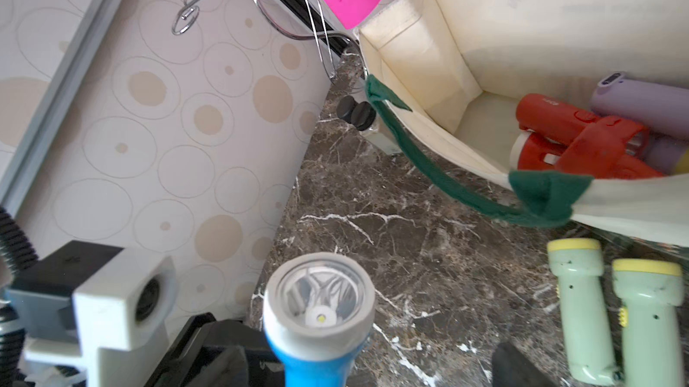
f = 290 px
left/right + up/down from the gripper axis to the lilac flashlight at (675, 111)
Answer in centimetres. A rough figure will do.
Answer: The in-plane displacement from the gripper axis to the lilac flashlight at (675, 111) amounts to 26 centimetres to the right and 4 centimetres up.
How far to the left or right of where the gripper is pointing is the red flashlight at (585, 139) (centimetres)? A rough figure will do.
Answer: The side offset from the fingertips to the red flashlight at (585, 139) works out to 18 centimetres to the right.
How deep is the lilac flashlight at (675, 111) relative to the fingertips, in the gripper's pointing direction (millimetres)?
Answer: Projected onto the approach axis, the distance from the fingertips to the lilac flashlight at (675, 111) comes to 189 millimetres.
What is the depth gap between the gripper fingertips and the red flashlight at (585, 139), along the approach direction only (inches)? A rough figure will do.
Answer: Along the tool axis, the red flashlight at (585, 139) sits beyond the tool tip by 7 inches.
